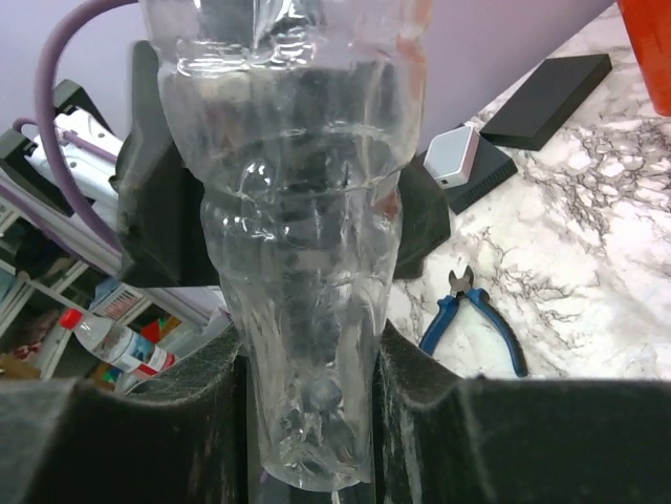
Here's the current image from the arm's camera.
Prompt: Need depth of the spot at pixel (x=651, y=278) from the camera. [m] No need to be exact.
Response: 0.35 metres.

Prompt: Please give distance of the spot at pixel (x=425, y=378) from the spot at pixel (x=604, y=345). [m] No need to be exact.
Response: 0.34 metres.

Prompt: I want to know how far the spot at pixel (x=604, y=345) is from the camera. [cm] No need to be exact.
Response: 35 centimetres.

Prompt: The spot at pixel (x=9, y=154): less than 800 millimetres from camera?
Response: Yes.

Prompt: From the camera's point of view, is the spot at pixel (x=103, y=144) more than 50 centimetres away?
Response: No.

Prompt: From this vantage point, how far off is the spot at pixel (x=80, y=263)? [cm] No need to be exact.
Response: 219 centimetres.

